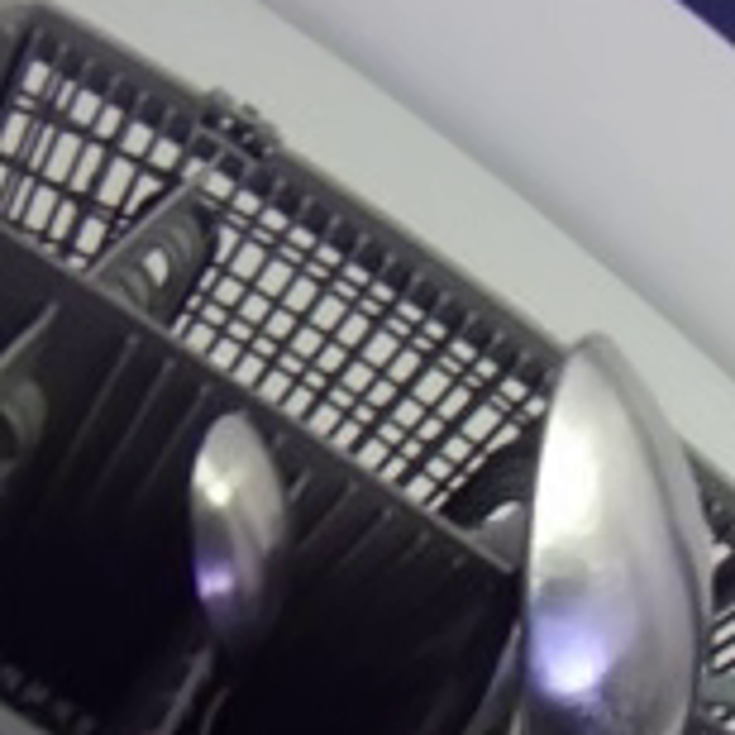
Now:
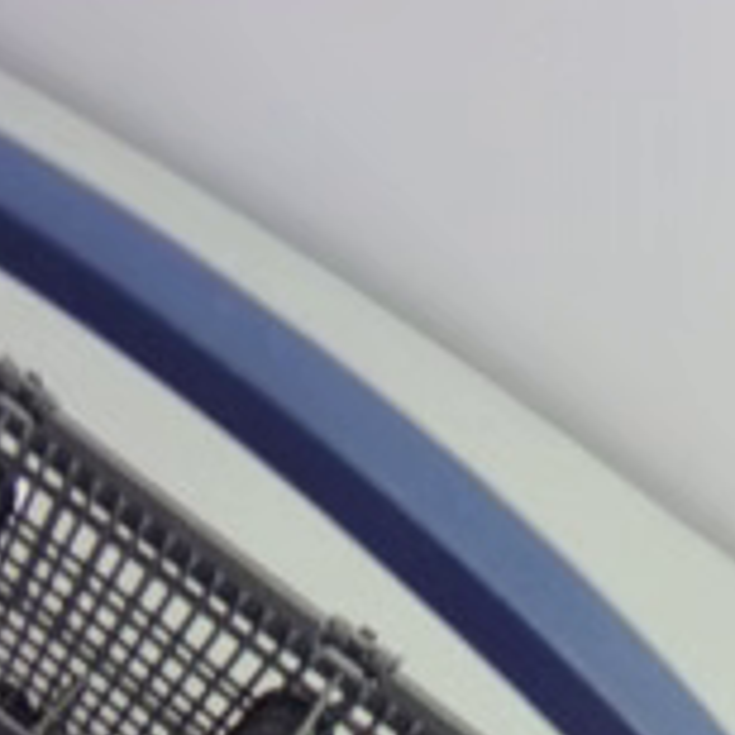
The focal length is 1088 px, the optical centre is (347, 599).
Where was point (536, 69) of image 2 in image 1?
out of view
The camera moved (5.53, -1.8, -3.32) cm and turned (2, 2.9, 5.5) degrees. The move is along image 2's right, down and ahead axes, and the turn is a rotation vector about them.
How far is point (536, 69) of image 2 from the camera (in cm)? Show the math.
Same point in image 1: out of view, so can't triangulate
Estimated depth ≈ 49.4 cm
